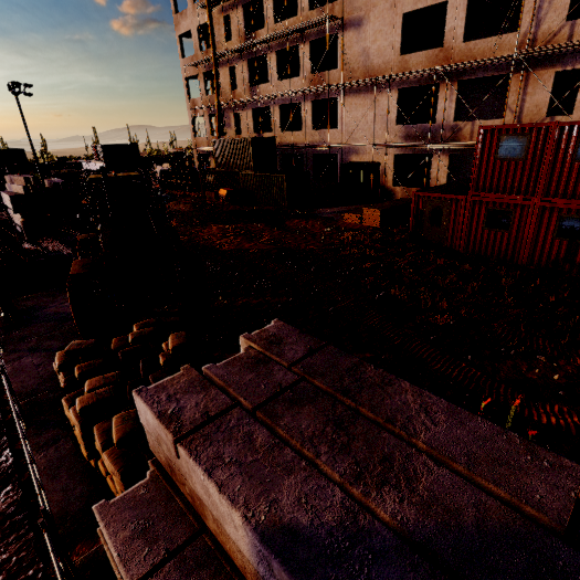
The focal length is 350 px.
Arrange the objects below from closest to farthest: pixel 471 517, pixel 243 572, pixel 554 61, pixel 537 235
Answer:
pixel 471 517, pixel 243 572, pixel 537 235, pixel 554 61

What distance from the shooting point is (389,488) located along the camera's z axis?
2.23m

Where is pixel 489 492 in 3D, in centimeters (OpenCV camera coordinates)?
(129, 130, 221)

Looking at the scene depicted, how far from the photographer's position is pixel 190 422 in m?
2.89

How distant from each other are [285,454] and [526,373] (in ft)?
24.7

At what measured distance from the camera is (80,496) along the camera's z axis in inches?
225

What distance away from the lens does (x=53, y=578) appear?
4676 millimetres

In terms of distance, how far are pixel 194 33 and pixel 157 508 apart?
148 feet

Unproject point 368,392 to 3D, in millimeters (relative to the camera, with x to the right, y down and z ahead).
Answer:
(694, 904, 3077)

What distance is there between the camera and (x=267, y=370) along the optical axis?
3.47 metres

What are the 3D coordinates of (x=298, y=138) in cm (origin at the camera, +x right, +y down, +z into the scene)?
(82, -1316, 3086)

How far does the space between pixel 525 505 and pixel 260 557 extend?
1612mm

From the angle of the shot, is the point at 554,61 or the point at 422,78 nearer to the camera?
the point at 554,61

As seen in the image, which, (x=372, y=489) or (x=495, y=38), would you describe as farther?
(x=495, y=38)

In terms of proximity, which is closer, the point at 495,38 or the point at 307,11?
the point at 495,38

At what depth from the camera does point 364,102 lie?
25.2m

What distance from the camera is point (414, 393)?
9.92ft

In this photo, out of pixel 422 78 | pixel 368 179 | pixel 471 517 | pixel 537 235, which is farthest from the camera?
pixel 368 179

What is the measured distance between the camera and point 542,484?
217cm

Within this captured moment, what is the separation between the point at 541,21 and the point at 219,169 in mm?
24378

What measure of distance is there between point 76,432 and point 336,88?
2795 cm

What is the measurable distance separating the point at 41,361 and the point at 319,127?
2793 cm

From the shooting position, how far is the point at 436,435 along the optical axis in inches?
102
